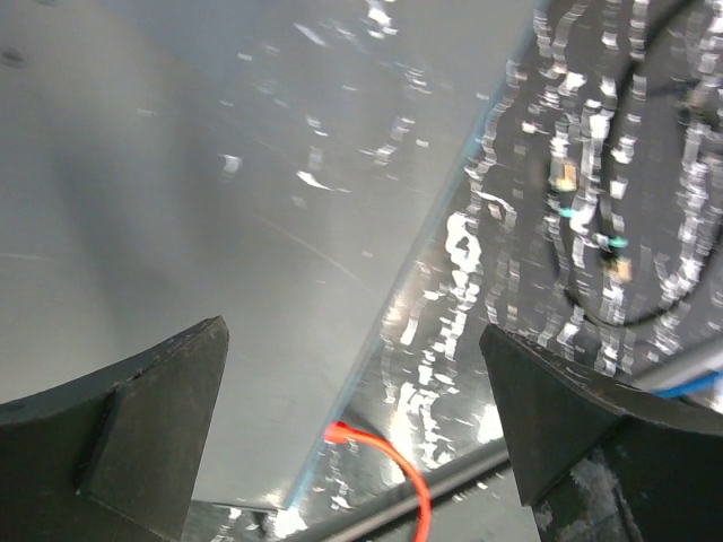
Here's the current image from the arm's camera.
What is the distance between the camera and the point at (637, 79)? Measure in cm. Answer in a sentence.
From the lens, the point at (637, 79) is about 36.1 cm away.
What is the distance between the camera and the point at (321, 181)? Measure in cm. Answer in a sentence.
From the lens, the point at (321, 181) is about 20.6 cm away.
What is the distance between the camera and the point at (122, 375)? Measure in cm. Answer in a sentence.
From the lens, the point at (122, 375) is about 9.1 cm away.
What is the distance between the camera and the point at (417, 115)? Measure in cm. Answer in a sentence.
From the lens, the point at (417, 115) is about 22.2 cm away.
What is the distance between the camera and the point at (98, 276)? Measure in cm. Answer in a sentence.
From the lens, the point at (98, 276) is about 17.2 cm away.
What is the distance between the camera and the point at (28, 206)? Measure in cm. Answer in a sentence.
From the lens, the point at (28, 206) is about 15.6 cm away.
